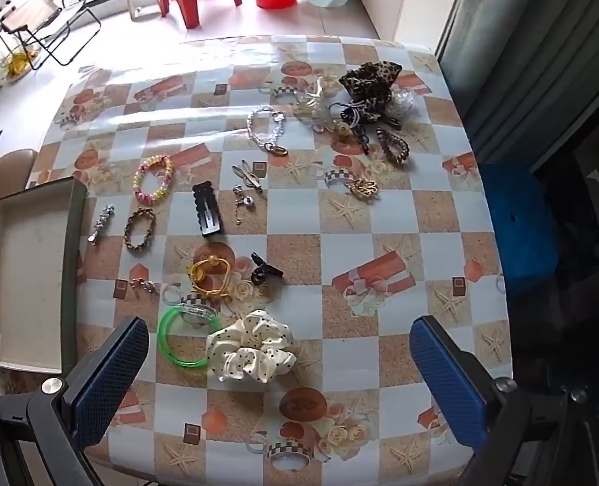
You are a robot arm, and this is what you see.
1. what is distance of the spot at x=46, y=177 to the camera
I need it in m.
0.408 m
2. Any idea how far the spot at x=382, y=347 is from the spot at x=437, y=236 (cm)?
16.4 cm
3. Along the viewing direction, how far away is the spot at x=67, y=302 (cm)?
32.2 cm
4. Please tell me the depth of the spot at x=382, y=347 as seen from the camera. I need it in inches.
13.4 in
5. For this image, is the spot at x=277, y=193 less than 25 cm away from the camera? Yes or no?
No
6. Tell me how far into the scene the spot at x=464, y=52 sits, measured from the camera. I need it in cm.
42.1 cm
